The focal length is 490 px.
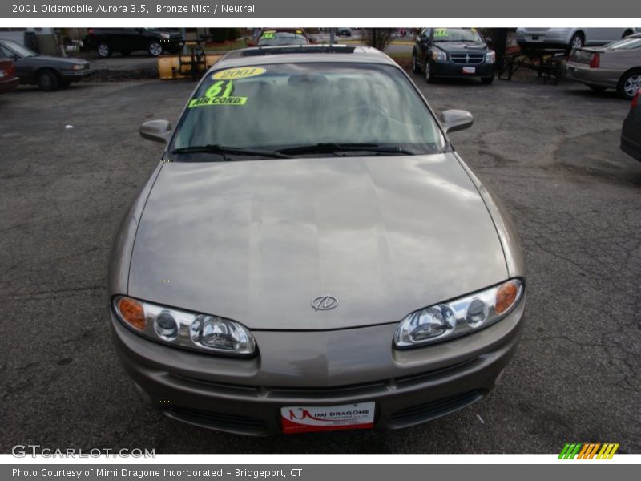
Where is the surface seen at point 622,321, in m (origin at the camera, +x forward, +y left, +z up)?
(3.16, -1.95, -0.53)

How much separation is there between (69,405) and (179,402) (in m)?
0.97

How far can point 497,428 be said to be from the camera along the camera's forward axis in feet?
7.76

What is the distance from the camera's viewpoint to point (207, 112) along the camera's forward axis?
3.14 meters

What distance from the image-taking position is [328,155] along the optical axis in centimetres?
288

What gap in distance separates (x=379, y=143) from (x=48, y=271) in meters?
2.81

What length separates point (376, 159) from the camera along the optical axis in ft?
9.39

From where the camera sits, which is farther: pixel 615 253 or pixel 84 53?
pixel 84 53

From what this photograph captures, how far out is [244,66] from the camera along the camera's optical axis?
11.3ft

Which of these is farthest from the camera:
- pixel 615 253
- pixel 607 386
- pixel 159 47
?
pixel 159 47

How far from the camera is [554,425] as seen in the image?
7.79 ft

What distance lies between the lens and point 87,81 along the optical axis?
1627 cm

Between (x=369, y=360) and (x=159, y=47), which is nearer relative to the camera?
(x=369, y=360)

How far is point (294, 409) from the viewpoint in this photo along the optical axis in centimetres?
185

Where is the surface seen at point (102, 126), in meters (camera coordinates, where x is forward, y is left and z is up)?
(9.20, 4.09, 2.15)

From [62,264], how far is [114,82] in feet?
45.8

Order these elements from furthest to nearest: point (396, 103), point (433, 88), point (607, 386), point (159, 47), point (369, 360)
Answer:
point (159, 47) → point (433, 88) → point (396, 103) → point (607, 386) → point (369, 360)

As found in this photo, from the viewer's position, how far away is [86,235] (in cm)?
450

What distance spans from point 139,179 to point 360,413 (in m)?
4.98

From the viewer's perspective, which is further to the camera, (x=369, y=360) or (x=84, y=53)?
(x=84, y=53)

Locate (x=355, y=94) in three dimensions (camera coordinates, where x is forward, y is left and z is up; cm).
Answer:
(323, -23, 96)

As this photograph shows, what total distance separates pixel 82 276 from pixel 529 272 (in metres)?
3.45

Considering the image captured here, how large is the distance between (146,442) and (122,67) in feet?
63.3
